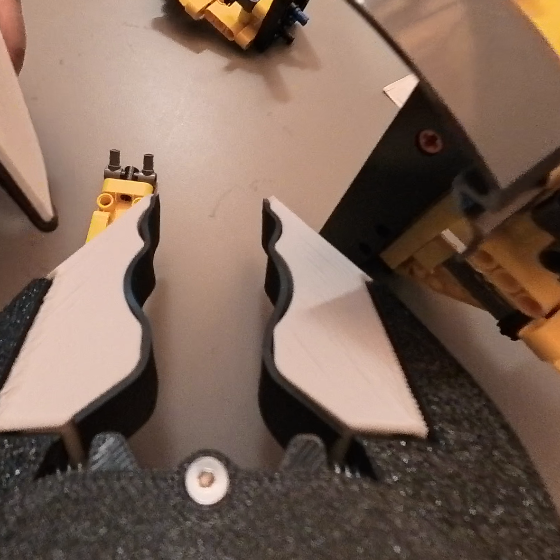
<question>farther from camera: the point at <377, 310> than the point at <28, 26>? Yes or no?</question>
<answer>No</answer>
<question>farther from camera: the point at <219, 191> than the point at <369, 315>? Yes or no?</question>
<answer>Yes</answer>
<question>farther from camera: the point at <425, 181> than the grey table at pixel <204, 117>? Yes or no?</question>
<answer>No</answer>
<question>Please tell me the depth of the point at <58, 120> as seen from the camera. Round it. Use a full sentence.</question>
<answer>The point at <58, 120> lies at roughly 17 cm from the camera.</answer>
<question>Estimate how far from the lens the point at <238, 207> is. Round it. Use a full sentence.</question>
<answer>In this image, the depth of the point at <238, 207> is roughly 18 cm.</answer>
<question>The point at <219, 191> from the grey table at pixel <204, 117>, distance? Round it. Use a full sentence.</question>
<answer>Measured in 3D, the distance from the point at <219, 191> to the grey table at pixel <204, 117> is 5 cm.</answer>
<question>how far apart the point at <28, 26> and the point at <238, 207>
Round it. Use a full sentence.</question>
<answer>The 3D distance between the point at <28, 26> and the point at <238, 207> comes to 17 cm.</answer>
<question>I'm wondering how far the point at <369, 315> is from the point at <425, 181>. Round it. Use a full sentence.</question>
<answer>A string stretched from the point at <425, 181> to the point at <369, 315> would measure 5 cm.</answer>
